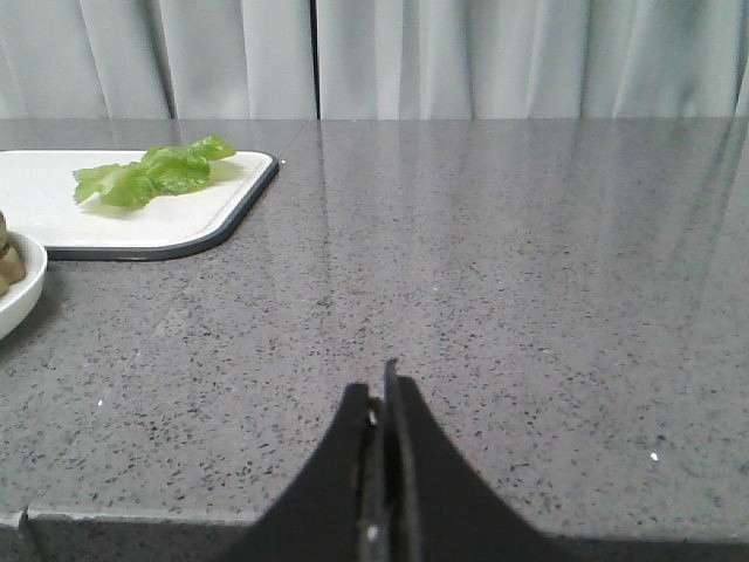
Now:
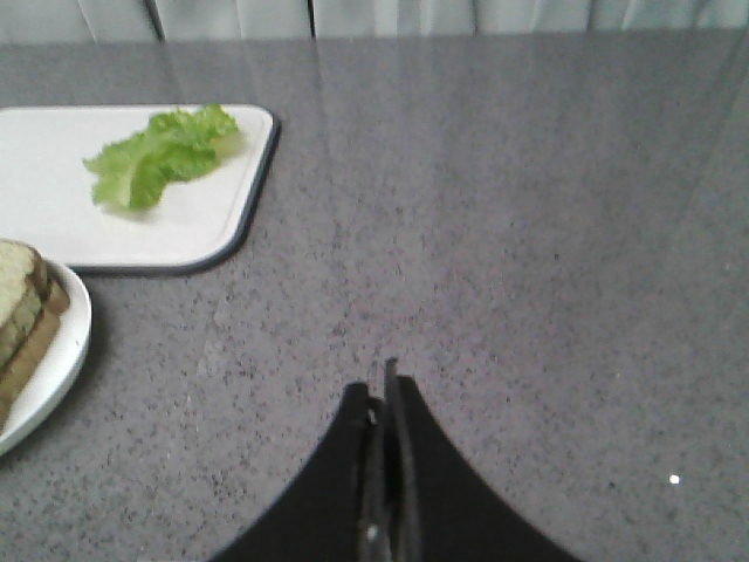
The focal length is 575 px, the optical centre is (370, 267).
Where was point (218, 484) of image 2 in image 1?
[156, 429]
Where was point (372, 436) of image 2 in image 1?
on the gripper
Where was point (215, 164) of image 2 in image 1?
[209, 184]
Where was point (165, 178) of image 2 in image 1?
[154, 190]
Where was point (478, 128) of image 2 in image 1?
[477, 171]
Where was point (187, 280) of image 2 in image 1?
[160, 264]
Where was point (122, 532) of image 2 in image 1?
[20, 474]
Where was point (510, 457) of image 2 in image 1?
[528, 410]
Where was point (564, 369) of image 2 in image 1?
[586, 336]
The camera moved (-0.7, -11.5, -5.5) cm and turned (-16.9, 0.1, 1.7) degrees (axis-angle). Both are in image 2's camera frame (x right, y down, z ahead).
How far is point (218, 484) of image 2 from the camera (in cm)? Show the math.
Same point in image 1: (156, 429)
Lens distortion: small
Corrected for the turn = (156, 429) rotated by (16.9, -0.1, -1.7) degrees = (165, 261)
Parallax in y = 261 - 484 = -223 px
Pixels from centre = 261 - 267 = -6 px
Depth = (focal length * move down - pixels from centre * move ahead) / parallax = (575 * (-11.5) - (-6) * (-5.5)) / (-223) = (-6612.5 - 33) / (-223) = -6645.5 / (-223) = 29.8 cm
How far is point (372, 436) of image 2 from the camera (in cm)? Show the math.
Same point in image 1: it moves with the camera, so can't triangulate
Estimated depth ≈ 9.2 cm
